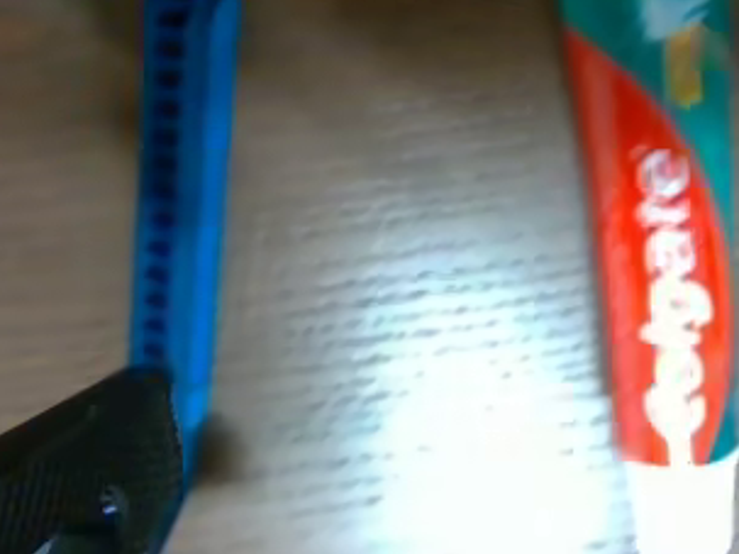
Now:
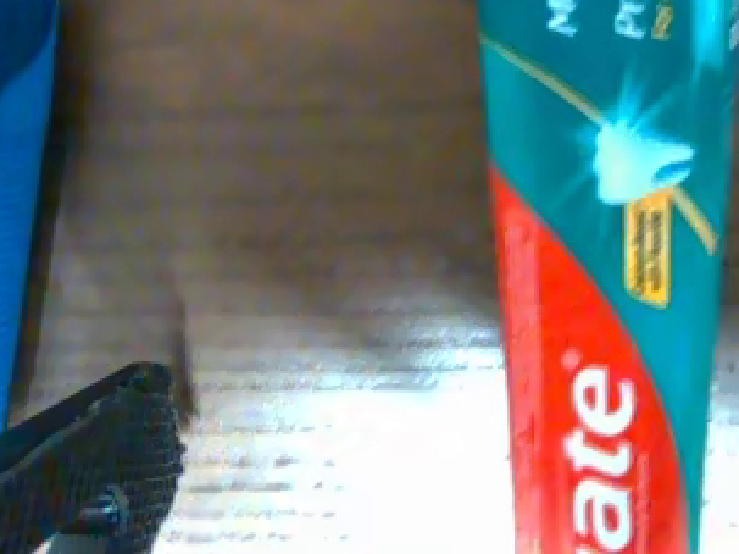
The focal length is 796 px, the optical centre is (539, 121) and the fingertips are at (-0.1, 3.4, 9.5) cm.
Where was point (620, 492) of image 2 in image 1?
[683, 235]
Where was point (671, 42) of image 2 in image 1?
out of view
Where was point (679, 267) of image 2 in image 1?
[704, 78]
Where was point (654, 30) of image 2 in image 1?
out of view
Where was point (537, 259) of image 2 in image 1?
[609, 85]
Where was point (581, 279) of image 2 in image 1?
[641, 94]
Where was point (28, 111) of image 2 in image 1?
[227, 25]
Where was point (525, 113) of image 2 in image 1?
out of view
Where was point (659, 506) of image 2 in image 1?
[708, 242]
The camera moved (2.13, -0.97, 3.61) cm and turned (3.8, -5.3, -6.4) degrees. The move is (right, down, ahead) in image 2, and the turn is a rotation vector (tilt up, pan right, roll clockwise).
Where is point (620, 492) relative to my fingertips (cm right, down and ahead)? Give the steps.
Same point in image 1: (683, 235)
Lens distortion: small
With the camera's turn undone = (683, 235) rotated by (-3.8, 5.3, 6.4) degrees = (746, 313)
Shift in y = 313 - 492 = -179 px
Pixels from centre = 313 - 121 = 192 px
Depth = (focal length × move down - pixels from centre × move ahead) / shift = (796 × (-0.97) - 192 × 3.61) / (-179) = (-772.12 - 693.12) / (-179) = -1465.24 / (-179) = 8.2 cm
Right of the camera = (x - centre x) × depth / focal length = (620 - 539) × 8.2 / 796 = 0.8 cm
Down from the camera = (y - centre y) × depth / focal length = (492 - 121) × 8.2 / 796 = 3.8 cm
From the fingertips = (right, down, depth) - fingertips = (0.8, 3.8, 8.2) - (-0.1, 3.4, 9.5) = (0.9, 0.4, -1.3) cm
Would closing now pinch that exact spot? yes
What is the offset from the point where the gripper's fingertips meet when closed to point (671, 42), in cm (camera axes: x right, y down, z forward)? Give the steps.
Same point in image 1: out of view, so can't triangulate
Depth by eye ≈ 7.7 cm
Right of the camera = (x - centre x) × depth / focal length = (671 - 539) × 7.7 / 796 = 1.3 cm
Down from the camera = (y - centre y) × depth / focal length = (42 - 121) × 7.7 / 796 = -0.8 cm
From the fingertips = (right, down, depth) - fingertips = (1.3, -0.8, 7.7) - (-0.1, 3.4, 9.5) = (1.4, -4.2, -1.8) cm
Would closing now pinch that exact spot? no
